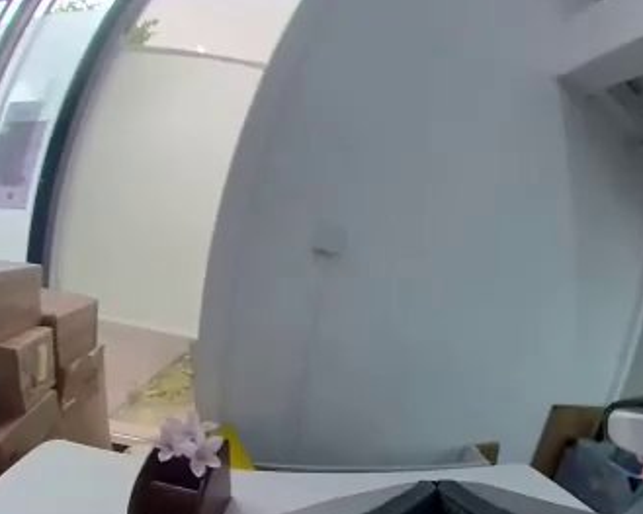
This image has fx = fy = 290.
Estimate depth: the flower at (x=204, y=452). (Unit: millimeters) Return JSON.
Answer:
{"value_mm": 366}
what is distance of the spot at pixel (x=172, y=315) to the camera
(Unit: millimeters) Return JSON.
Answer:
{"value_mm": 1324}
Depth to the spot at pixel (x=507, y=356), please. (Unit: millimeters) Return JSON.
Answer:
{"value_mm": 1071}
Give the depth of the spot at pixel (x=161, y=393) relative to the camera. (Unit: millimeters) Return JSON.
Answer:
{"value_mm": 1304}
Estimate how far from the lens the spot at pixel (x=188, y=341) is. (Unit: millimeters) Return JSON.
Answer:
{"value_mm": 1321}
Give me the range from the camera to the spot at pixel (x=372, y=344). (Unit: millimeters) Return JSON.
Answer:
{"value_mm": 1038}
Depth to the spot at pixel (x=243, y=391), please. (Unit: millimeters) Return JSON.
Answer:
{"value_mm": 1011}
